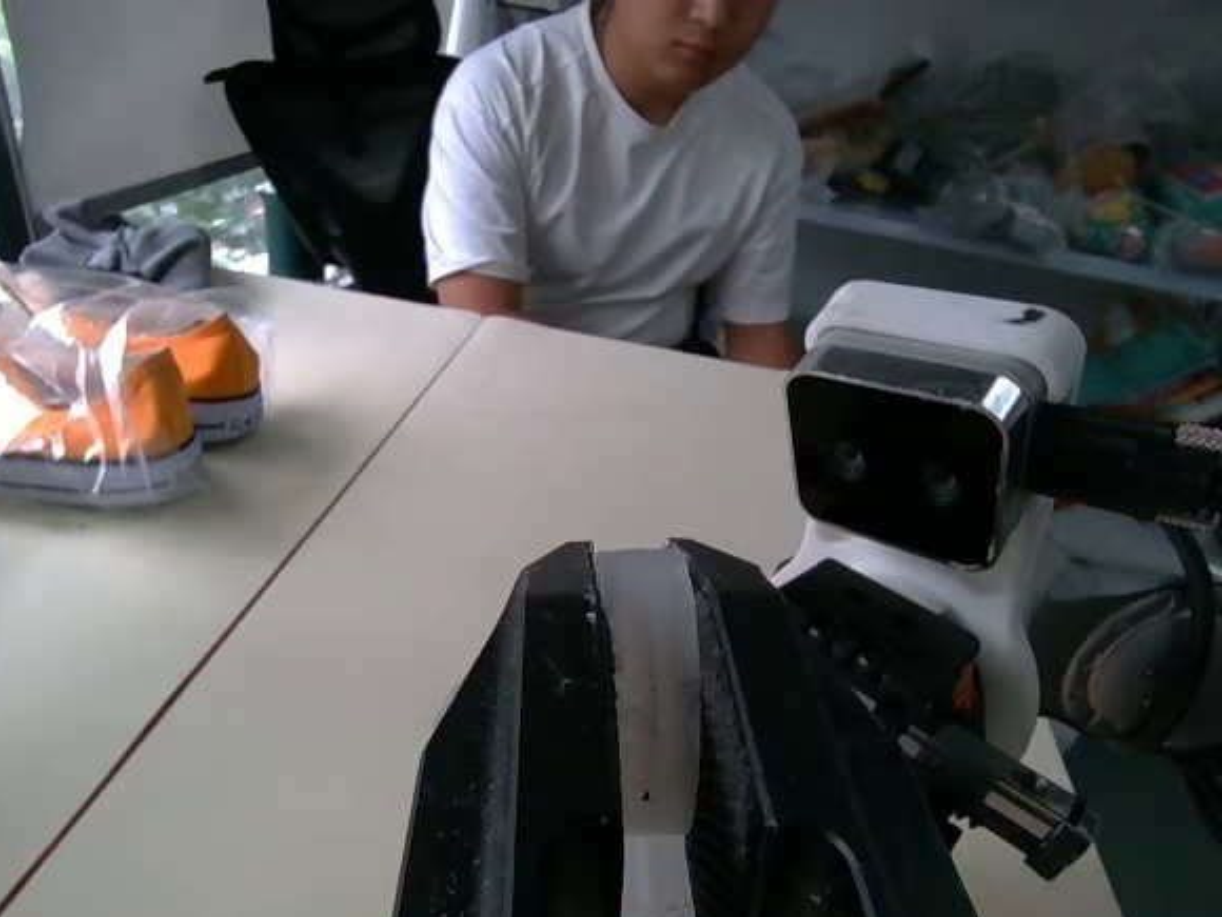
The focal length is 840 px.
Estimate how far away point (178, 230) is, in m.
0.664
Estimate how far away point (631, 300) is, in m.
1.047
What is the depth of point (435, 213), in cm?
92.8
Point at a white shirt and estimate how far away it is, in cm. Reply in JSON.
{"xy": [612, 167], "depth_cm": 93.7}
